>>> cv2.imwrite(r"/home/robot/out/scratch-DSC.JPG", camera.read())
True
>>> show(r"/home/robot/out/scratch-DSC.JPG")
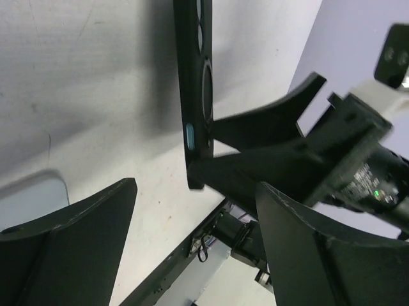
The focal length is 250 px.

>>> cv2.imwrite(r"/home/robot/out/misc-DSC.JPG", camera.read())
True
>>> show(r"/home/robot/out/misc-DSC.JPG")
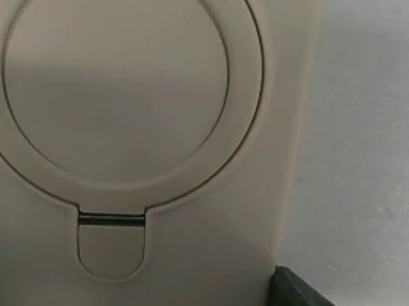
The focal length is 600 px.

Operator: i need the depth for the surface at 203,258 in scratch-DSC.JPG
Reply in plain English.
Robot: 563 mm or so.
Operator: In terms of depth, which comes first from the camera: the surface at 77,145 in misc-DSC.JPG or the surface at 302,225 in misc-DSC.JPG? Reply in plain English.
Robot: It's the surface at 77,145 in misc-DSC.JPG.
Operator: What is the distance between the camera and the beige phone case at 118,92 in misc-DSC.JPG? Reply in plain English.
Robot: That's 117 mm.
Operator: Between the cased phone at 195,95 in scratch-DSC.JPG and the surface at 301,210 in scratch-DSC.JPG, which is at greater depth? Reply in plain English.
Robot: I'd go with the cased phone at 195,95 in scratch-DSC.JPG.
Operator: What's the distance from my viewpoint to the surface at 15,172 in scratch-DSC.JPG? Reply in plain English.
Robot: Estimated at 140 mm.
